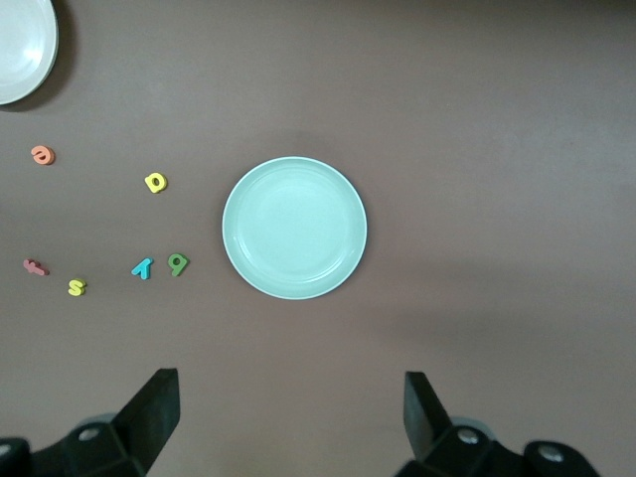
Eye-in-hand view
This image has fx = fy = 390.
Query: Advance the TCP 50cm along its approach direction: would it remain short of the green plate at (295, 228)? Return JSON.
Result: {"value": false}
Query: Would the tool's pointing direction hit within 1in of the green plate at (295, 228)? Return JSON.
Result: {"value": false}
